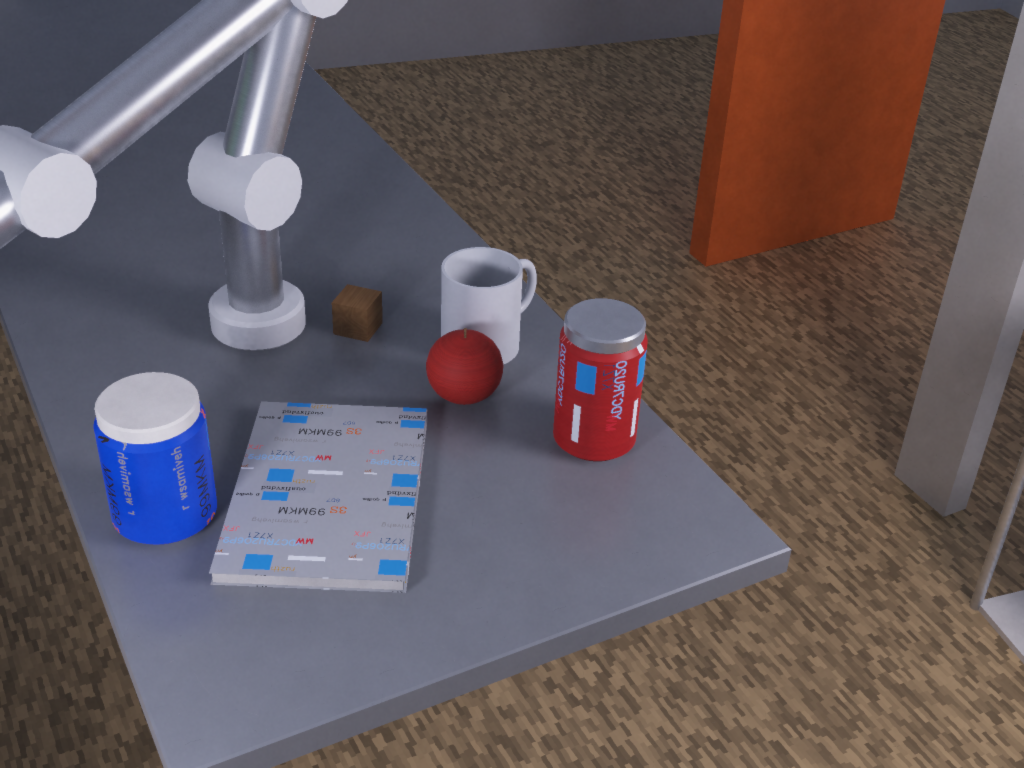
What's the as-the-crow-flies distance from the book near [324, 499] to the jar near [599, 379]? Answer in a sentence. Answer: The real-world distance between the book near [324, 499] and the jar near [599, 379] is approximately 0.9 feet.
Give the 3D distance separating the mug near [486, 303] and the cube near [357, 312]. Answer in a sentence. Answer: The mug near [486, 303] and the cube near [357, 312] sit about 0.5 feet from each other.
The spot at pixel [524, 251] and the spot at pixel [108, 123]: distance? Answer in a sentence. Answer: The segment joining the spot at pixel [524, 251] and the spot at pixel [108, 123] has a length of 6.9 feet.
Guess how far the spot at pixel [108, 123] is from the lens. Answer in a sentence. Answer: The camera depth at the spot at pixel [108, 123] is 3.6 feet.
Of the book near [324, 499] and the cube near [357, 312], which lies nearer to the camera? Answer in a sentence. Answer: In this photo, of the book near [324, 499] and the cube near [357, 312], the one closer to the camera is the book.
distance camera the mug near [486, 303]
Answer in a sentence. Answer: The z-distance from the camera to the mug near [486, 303] is 4.2 feet.
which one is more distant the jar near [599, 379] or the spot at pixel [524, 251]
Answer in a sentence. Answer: Of the jar near [599, 379] and the spot at pixel [524, 251], the camera is farther from the spot at pixel [524, 251].
